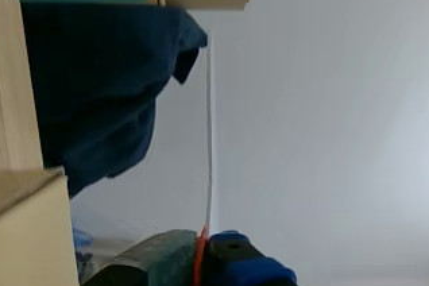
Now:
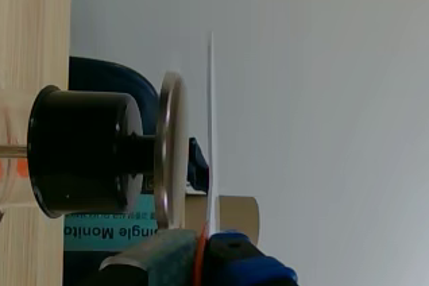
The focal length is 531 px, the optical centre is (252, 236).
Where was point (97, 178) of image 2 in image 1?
out of view
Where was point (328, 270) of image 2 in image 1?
[329, 36]
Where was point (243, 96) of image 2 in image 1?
out of view
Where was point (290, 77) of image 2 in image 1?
out of view
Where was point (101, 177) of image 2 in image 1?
out of view
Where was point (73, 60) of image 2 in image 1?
out of view
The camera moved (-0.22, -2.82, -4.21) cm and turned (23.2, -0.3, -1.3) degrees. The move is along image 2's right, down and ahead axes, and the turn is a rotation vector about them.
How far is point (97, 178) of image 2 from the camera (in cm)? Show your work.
Same point in image 1: out of view, so can't triangulate
Estimated depth ≈ 14.7 cm
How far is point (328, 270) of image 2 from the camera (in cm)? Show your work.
Same point in image 1: (329, 36)
Lens distortion: small
Corrected for the turn = (329, 36) rotated by (-23.2, 0.3, 1.3) degrees = (329, 261)
Shift in y = 261 - 270 = -9 px, too small to triangulate
Estimated depth ≈ 129.3 cm
